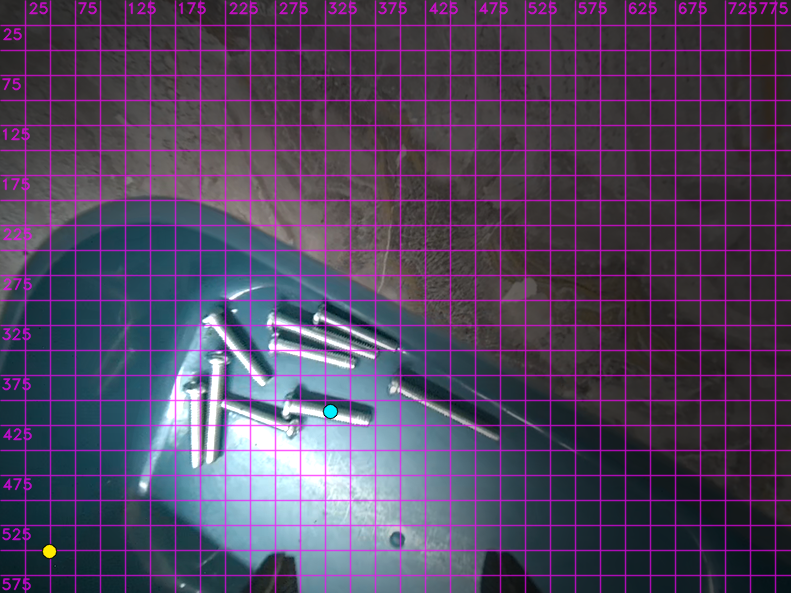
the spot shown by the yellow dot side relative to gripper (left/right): Left.
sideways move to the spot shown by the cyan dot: Left: 0.025 m.
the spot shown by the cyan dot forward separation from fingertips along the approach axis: 0.069 m.
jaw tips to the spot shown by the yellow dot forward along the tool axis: 0.036 m.
